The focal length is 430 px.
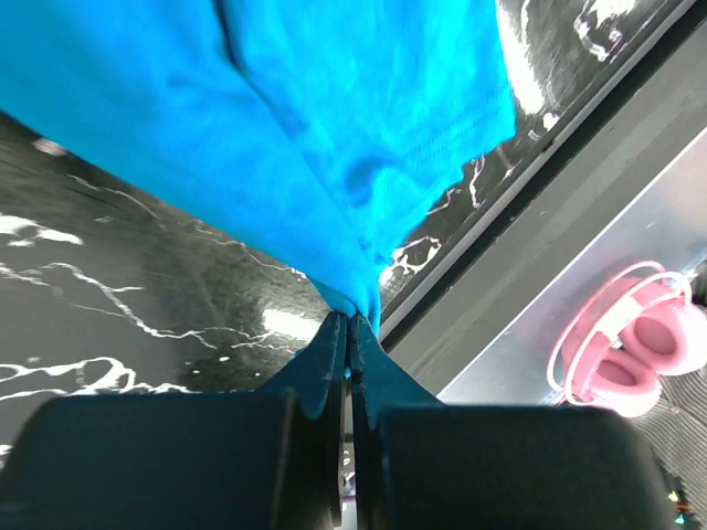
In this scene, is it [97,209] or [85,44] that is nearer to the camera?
[85,44]

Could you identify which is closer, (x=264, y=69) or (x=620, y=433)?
(x=620, y=433)

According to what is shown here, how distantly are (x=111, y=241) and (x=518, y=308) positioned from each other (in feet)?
1.07

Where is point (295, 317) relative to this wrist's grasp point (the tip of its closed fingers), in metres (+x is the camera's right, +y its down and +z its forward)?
(-0.031, 0.007, 0.088)

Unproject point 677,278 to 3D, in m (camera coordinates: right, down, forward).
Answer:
(0.351, 0.011, 0.463)

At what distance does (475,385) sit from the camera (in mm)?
453

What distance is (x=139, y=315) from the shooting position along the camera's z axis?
0.18 metres

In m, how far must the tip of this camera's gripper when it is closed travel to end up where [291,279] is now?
0.08

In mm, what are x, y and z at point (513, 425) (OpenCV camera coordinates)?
(12, 12, 32)

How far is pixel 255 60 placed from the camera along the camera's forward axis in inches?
5.16

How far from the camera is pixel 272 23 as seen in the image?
0.13 meters

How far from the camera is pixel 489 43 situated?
0.571 ft

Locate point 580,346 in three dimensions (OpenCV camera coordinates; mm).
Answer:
(231, 79, 438)

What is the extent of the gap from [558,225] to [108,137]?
0.30 m

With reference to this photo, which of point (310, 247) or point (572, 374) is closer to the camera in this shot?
point (310, 247)

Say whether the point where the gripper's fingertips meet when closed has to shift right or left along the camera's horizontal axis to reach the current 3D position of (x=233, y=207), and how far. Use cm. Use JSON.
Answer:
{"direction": "left", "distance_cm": 3.9}

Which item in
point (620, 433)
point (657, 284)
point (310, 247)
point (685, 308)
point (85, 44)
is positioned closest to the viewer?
point (620, 433)

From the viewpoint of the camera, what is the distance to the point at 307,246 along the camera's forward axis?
6.25 inches

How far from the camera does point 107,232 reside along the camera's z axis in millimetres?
154

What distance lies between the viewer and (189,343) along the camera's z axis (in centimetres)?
20.9

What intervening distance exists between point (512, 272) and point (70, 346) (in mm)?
287

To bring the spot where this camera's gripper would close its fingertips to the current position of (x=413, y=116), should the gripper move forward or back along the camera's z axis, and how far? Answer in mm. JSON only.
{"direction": "forward", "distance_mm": 29}

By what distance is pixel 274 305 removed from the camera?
0.22 m

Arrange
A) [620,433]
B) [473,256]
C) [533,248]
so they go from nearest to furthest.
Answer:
[620,433], [473,256], [533,248]

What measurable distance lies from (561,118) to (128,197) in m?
0.23

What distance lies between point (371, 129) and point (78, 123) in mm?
101

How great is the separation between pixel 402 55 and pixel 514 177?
13.0 cm
